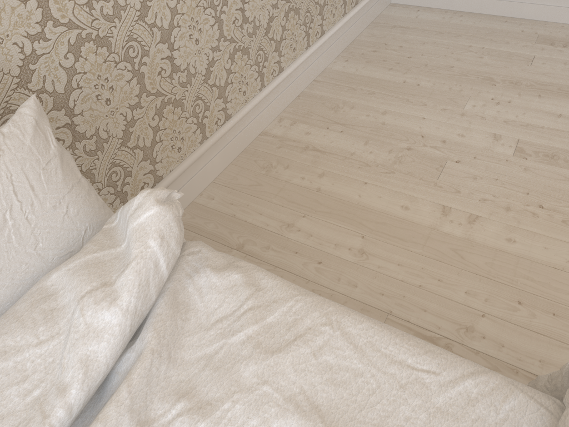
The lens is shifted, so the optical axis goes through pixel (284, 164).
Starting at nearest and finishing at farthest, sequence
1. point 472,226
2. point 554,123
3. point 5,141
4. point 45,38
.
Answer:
point 5,141
point 45,38
point 472,226
point 554,123

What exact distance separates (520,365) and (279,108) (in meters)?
1.27

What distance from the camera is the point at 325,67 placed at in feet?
7.59

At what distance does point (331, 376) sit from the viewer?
660mm

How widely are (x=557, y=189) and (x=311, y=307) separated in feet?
3.84

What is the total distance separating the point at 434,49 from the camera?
2.36 meters

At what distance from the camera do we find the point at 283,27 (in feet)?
6.30

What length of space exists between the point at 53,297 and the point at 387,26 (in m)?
2.29

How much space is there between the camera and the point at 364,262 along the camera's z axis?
4.63 feet

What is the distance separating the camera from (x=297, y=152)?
1.84 m

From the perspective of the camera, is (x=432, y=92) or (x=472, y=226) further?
(x=432, y=92)

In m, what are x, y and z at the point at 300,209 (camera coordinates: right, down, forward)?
(0.05, 0.15, 1.60)

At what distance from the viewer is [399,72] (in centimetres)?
222

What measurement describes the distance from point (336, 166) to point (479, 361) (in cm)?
80

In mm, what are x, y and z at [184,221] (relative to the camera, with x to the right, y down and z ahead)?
(-329, 188, 1608)

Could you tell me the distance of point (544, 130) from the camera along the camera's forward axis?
1.80 meters

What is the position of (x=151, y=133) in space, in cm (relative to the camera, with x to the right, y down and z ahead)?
(-39, -9, 144)

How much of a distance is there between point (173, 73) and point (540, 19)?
1986 mm

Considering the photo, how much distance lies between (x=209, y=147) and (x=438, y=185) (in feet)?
2.55

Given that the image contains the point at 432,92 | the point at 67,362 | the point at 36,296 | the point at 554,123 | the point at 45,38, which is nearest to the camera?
the point at 67,362

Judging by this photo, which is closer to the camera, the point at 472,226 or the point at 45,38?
the point at 45,38

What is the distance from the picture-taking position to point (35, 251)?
77cm

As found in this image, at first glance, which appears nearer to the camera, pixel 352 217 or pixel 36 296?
pixel 36 296
